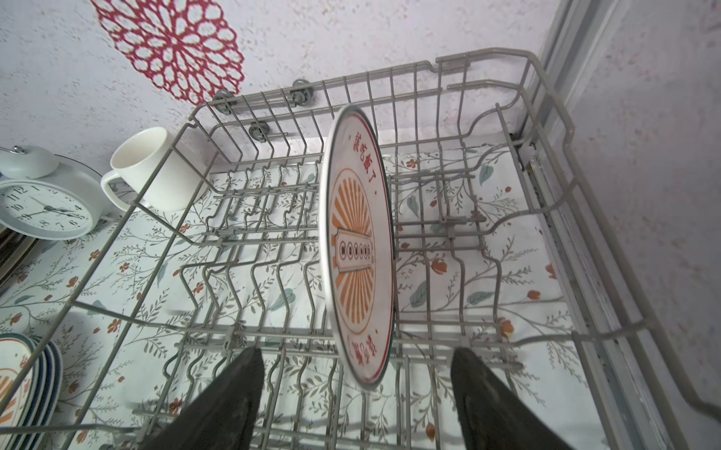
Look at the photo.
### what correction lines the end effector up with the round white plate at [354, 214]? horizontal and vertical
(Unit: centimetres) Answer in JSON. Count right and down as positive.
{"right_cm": -0.4, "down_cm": -1.1}

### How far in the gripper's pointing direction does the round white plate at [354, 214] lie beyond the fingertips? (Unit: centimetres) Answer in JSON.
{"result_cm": 10.1}

